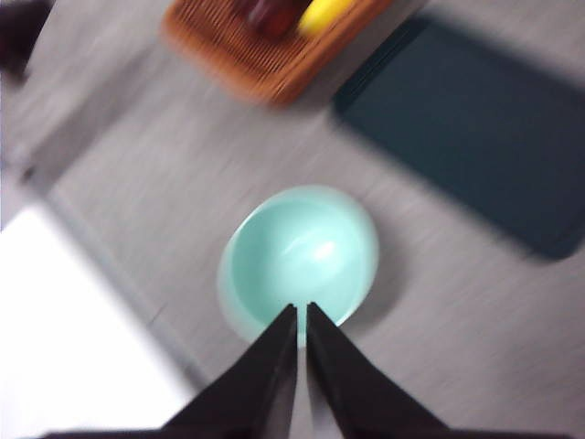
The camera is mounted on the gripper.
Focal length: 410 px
How far does the camera sit from the teal ceramic bowl seen at 302,257?
(A) 23 centimetres
(B) 38 centimetres
(C) 13 centimetres
(D) 8 centimetres
(B) 38 centimetres
For this image, is the dark flat tray seen at 475,128 less than 86 centimetres away from the camera?
(A) Yes
(B) No
(A) Yes
Distance of point 439,250 from the lens?
(A) 13 centimetres
(B) 21 centimetres
(C) 60 centimetres
(D) 36 centimetres
(D) 36 centimetres
Is distance camera to point 185,274 smaller than 20 centimetres?
(A) No
(B) Yes
(A) No
